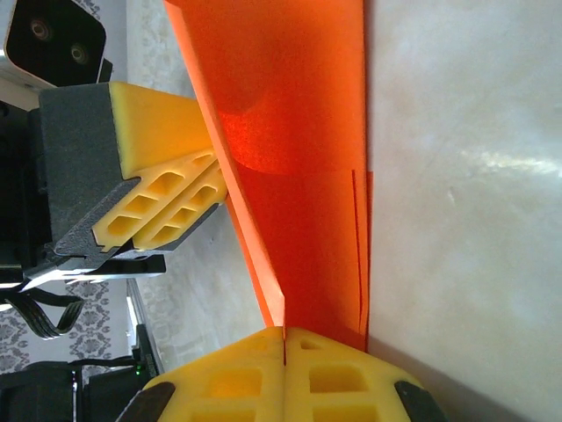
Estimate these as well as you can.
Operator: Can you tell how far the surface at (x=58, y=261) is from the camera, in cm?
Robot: Approximately 11.9 centimetres
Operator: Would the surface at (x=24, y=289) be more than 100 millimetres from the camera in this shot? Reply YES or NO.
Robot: YES
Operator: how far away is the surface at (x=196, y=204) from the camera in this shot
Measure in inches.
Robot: Approximately 5.6 inches
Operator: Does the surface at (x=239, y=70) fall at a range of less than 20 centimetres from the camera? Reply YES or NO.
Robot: YES
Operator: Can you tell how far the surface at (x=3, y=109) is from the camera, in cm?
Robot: Approximately 13.1 centimetres
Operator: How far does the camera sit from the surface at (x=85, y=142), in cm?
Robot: Approximately 11.2 centimetres
